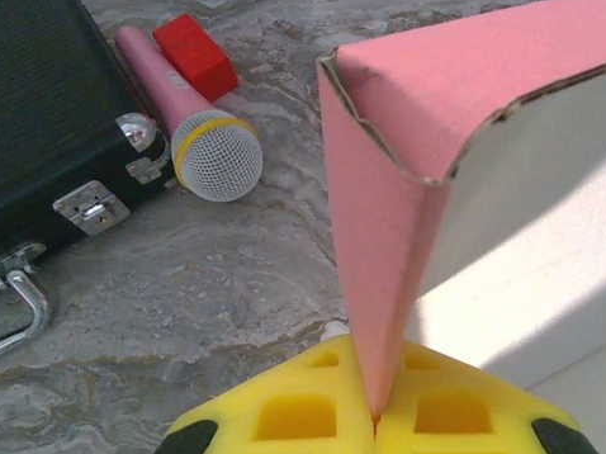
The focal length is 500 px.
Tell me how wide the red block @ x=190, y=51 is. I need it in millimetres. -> 33
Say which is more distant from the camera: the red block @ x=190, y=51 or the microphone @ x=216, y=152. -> red block
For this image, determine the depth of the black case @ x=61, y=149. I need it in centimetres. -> 25.9
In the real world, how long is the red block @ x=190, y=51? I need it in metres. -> 0.065
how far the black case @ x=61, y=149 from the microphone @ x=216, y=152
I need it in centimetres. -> 7.9
